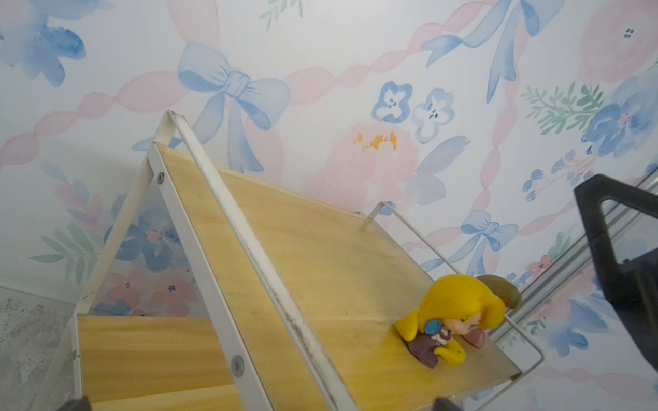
Q1. Report the depth value at pixel (199,134).
A1. 42.8 centimeters

Q2. Which is farther from the spot the photo was taken from, pixel (433,207) or pixel (136,312)?
A2. pixel (433,207)

Q3. What's the distance from my viewpoint to pixel (422,351)?
A3. 22.4 centimeters

Q4. Which one is closer to the lens, pixel (410,338) or pixel (242,127), in this image?
A4. pixel (410,338)

